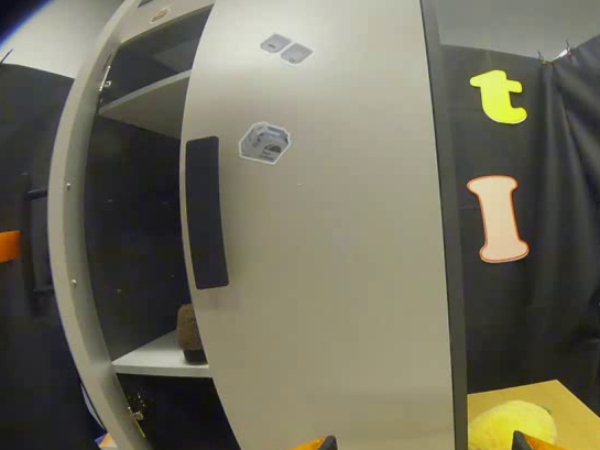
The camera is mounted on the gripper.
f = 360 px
1. how far away is the shoe cabinet at column 155, row 113 from the yellow plush at column 502, row 431
Approximately 34.2 inches.
2. distance camera the shoe cabinet at column 155, row 113
22.2 inches.
3. Distance of the spot at pixel column 538, row 311 relative to the spot at pixel column 544, row 216?
roughly 14.5 inches
4. How far is the spot at pixel column 418, row 304 from the spot at pixel column 306, row 396?
I get 6.3 inches.
5. Estimate depth: the yellow plush at column 502, row 431.
Approximately 16.2 inches.
6. How far does the spot at pixel column 315, row 118 lie from the point of view of this shot?
13.2 inches.
7. Please report the distance between the lens and the spot at pixel column 538, row 311.
It's roughly 35.2 inches from the lens.
